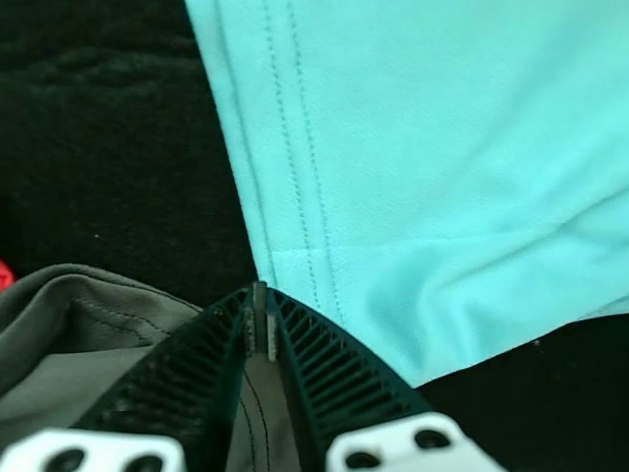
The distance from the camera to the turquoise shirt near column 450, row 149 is 5.5 inches.
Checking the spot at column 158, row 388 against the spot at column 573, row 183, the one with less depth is the spot at column 158, row 388.
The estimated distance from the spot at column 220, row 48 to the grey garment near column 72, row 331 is 4.1 inches.
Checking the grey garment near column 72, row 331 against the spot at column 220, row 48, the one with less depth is the spot at column 220, row 48.
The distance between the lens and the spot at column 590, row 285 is 6.2 inches.
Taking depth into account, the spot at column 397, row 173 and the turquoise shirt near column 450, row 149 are 0.7 inches apart.
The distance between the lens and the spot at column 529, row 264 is 6.2 inches.
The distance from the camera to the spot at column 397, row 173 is 5.5 inches.
